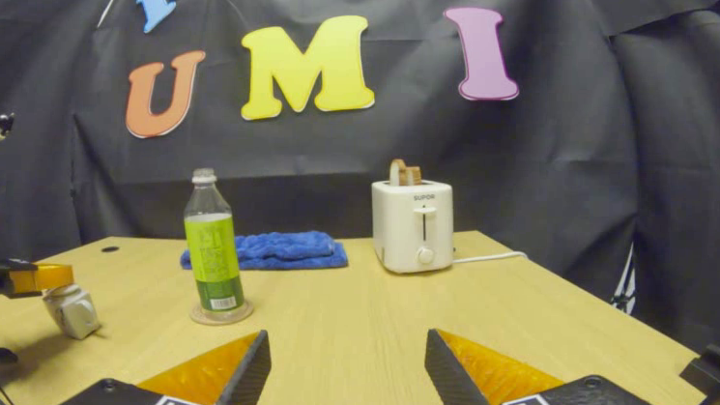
The table at 346,329 has a depth from the camera of 34 centimeters.
The spot at pixel 247,123 appears at a camera distance of 77 centimeters.
In the real scene, the table at 346,329 and the spot at pixel 375,81 are separated by 63 centimeters, point to point.
The additional distance from the camera to the spot at pixel 375,81, beyond the spot at pixel 590,313, is 43 centimeters.
Measured from the camera, the spot at pixel 262,192 is 77 centimeters away.
Weighing the spot at pixel 381,314 against the spot at pixel 231,120 for camera distance, the nearer is the spot at pixel 381,314.
Looking through the camera, the spot at pixel 360,259 is about 61 centimeters away.
The actual distance between the spot at pixel 381,314 and the spot at pixel 262,192 is close to 52 centimeters.
